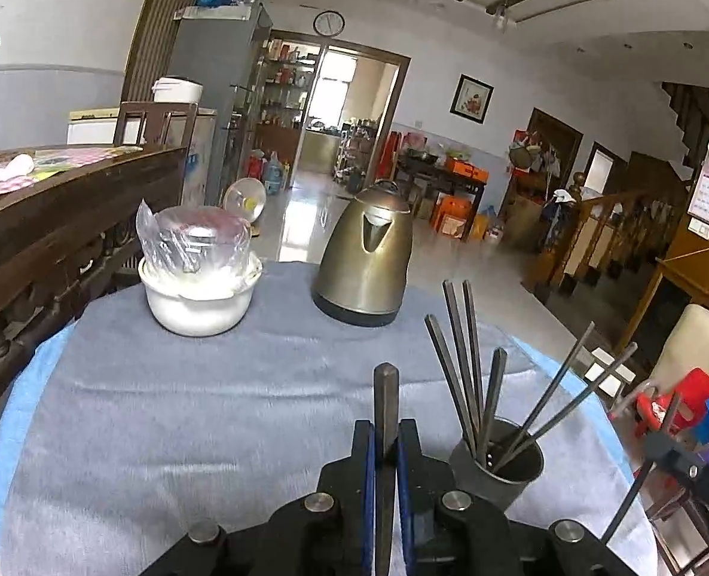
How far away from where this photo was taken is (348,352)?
523 millimetres

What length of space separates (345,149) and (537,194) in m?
2.732

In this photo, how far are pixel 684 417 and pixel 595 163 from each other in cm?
475.0

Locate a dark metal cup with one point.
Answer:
[500, 467]

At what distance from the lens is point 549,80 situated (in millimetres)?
3911

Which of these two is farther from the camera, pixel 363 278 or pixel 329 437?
pixel 363 278

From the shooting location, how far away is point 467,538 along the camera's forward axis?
0.071m

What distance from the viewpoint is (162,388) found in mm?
370

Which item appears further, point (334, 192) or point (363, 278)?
point (334, 192)

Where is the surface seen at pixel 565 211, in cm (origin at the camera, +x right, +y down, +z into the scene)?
(181.8, -72.2, 279.0)

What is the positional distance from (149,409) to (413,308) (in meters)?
0.517

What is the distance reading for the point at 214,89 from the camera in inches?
90.95

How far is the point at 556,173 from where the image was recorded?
4.550 meters

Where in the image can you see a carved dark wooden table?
(9, 237)

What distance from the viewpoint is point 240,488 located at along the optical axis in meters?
0.284

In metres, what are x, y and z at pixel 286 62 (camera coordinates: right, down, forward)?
(-0.853, -2.772, 3.821)

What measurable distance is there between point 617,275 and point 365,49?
3737 millimetres

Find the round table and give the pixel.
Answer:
(21, 392)

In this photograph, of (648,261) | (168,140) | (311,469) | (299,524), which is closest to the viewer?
(299,524)

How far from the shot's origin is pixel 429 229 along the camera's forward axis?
412.2 cm

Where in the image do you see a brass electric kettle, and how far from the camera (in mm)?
(365, 255), 561 mm
